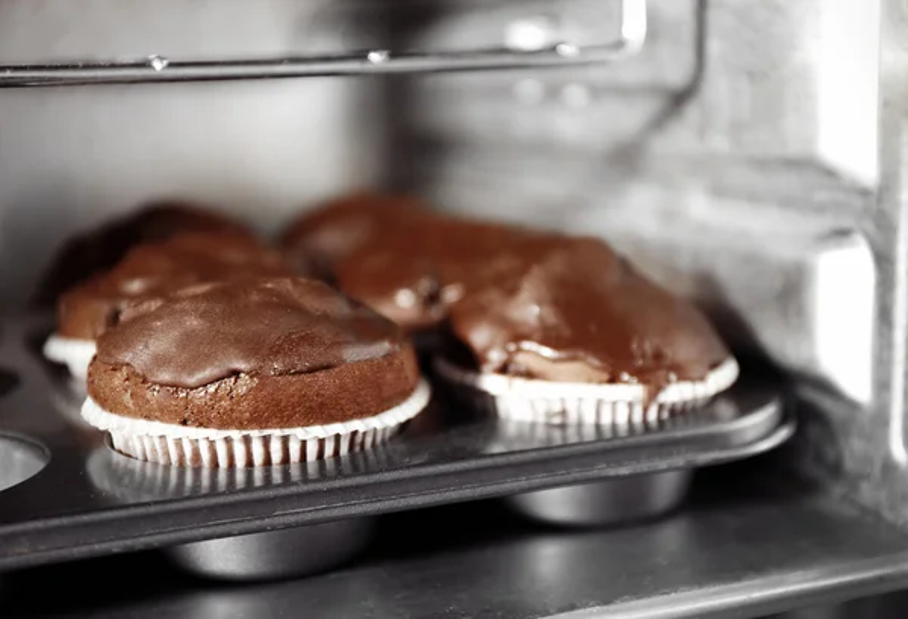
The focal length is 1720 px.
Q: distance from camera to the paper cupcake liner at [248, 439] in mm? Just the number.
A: 360
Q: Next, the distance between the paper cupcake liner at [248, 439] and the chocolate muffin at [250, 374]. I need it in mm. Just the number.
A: 14
